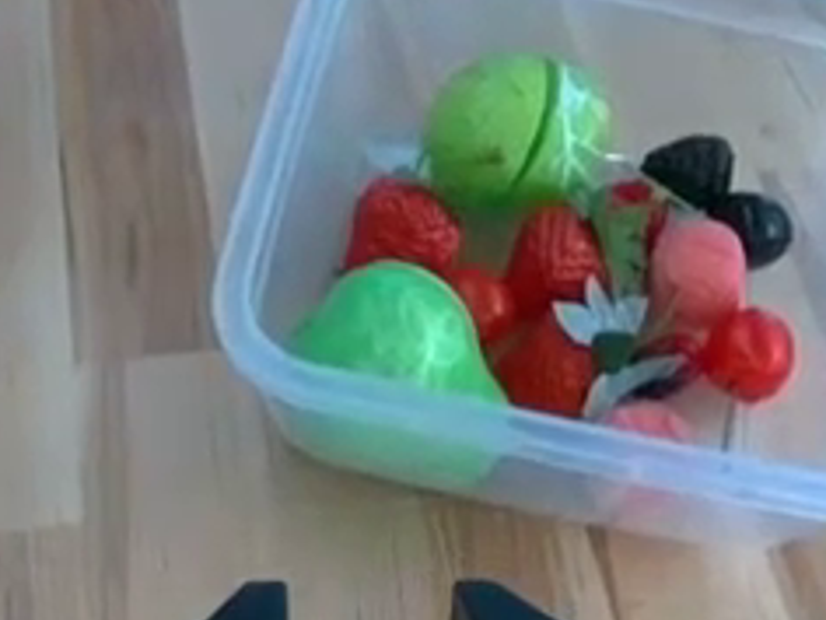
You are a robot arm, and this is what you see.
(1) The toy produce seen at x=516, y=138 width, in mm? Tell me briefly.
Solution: The toy produce seen at x=516, y=138 measures 52 millimetres across.
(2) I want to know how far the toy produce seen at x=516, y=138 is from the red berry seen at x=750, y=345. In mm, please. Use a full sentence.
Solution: As the crow flies, the toy produce seen at x=516, y=138 to the red berry seen at x=750, y=345 is 85 millimetres.
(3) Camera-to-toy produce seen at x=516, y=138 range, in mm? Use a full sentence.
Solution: From where the picture was taken, the toy produce seen at x=516, y=138 is about 313 millimetres away.
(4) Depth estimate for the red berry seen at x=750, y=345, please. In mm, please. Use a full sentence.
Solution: From the lens, the red berry seen at x=750, y=345 is about 308 millimetres away.
